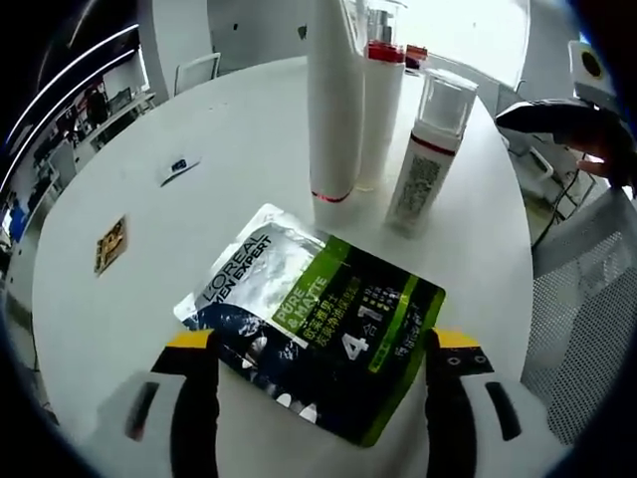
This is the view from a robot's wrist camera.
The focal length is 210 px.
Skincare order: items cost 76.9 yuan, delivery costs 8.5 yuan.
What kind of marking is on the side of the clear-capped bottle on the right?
A square, QR-like code
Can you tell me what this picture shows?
A gripper reaches toward a L'Oréal Men Expert pouch lying on a round white table, with several bottles standing behind it in an office-like room.
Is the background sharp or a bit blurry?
A bit blurry
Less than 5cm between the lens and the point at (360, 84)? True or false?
false
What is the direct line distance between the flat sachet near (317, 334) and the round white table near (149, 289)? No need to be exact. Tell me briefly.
Roughly 15cm in a straight line.
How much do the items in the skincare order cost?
76.9 yuan
